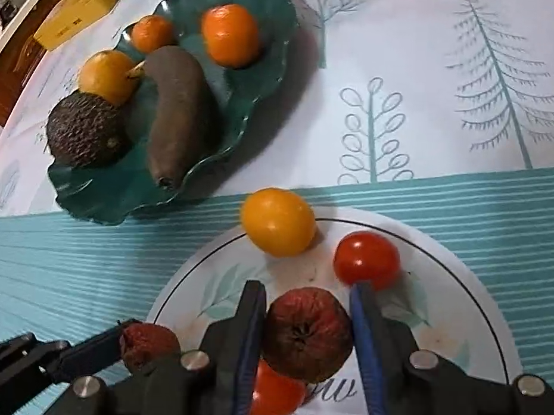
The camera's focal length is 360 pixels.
Input: Suppose this photo were printed on window glass so it reads correctly from indoors. Seen from indoors, is the round tomato at pixel <366, 255> to the left or right of the yellow fruit at pixel <277, 220>?
Output: right
Input: Suppose the round tomato at pixel <366, 255> is to be moved into the yellow fruit at pixel <277, 220>'s column of the photo. Is the needed shift toward the left?
Output: yes
